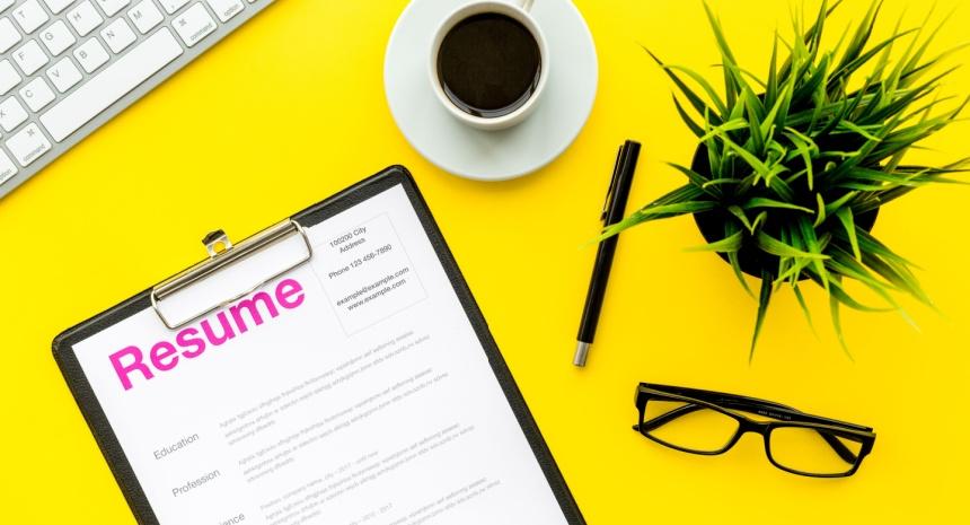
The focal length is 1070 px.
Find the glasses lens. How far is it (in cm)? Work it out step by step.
Pixel: (688, 426)
Endpoints: (644, 417), (733, 435)
Apparent size = sqrt((733 - 644)^2 + (435 - 417)^2) = 91 px
Real size: about 5.4 cm
Depth = focal length * real size / apparent size = 1070 * 5.4 / 91 = 63.5 cm
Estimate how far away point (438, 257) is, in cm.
61.8
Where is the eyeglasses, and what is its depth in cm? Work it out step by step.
Pixel: (728, 426)
Endpoints: (637, 405), (867, 453)
Apparent size = sqrt((867 - 637)^2 + (453 - 405)^2) = 235 px
Real size: about 13.8 cm
Depth = focal length * real size / apparent size = 1070 * 13.8 / 235 = 62.8 cm
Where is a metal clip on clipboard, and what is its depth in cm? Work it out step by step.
Pixel: (228, 271)
Endpoints: (155, 311), (306, 233)
Apparent size = sqrt((306 - 155)^2 + (311 - 233)^2) = 170 px
Real size: about 9.7 cm
Depth = focal length * real size / apparent size = 1070 * 9.7 / 170 = 61.1 cm
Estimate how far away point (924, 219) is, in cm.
63.3
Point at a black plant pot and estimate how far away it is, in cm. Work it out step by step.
Pixel: (749, 248)
Endpoints: (695, 215), (871, 230)
Apparent size = sqrt((871 - 695)^2 + (230 - 215)^2) = 177 px
Real size: about 9.4 cm
Depth = focal length * real size / apparent size = 1070 * 9.4 / 177 = 56.8 cm
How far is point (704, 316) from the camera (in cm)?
63.2
